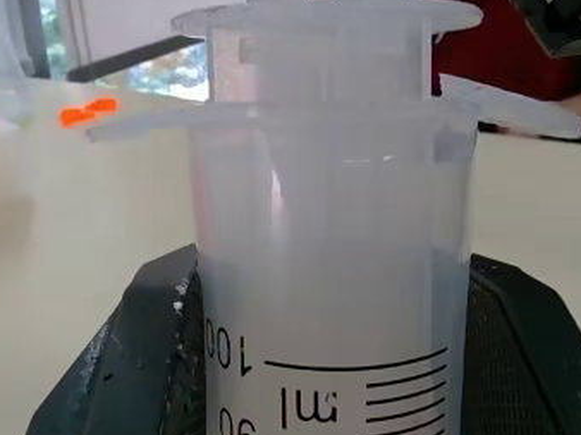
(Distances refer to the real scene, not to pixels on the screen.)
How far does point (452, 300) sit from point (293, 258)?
21 millimetres
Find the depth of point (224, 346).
83 millimetres
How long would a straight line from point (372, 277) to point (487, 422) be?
22 millimetres
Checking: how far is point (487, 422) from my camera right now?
80 millimetres
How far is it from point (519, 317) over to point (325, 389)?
23 millimetres
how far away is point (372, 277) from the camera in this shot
76 millimetres
